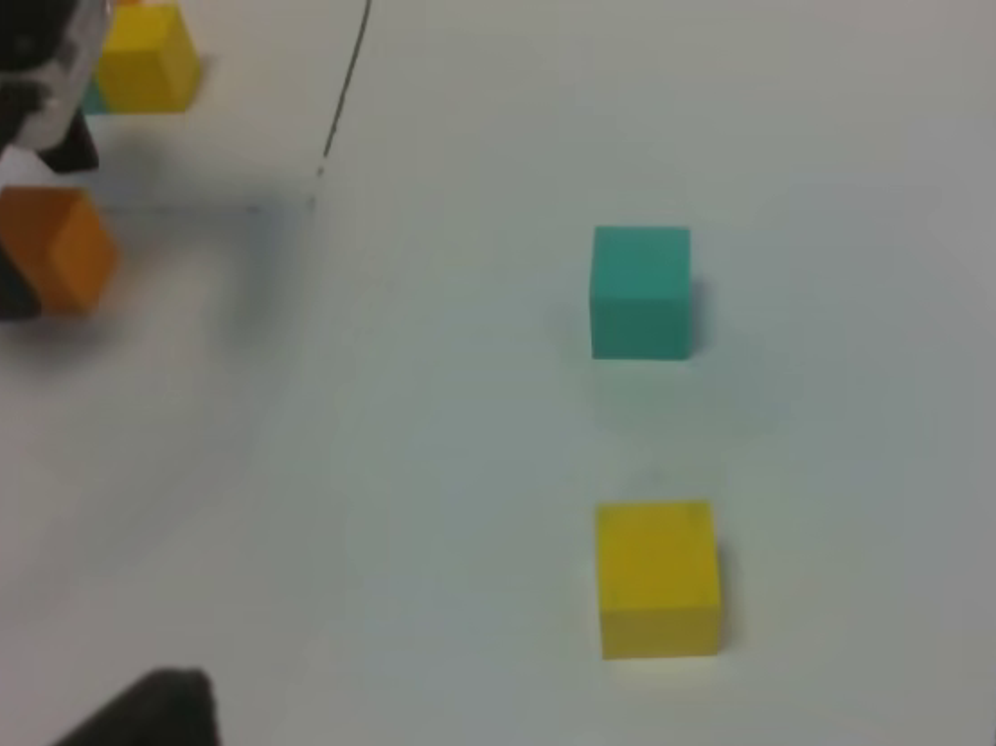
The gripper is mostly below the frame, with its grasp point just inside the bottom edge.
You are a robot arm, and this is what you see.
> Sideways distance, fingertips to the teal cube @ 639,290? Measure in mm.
The left/right displacement of the teal cube @ 639,290 relative to the tool tip is 30 mm to the right.
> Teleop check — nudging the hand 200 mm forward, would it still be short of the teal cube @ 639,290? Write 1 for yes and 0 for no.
1
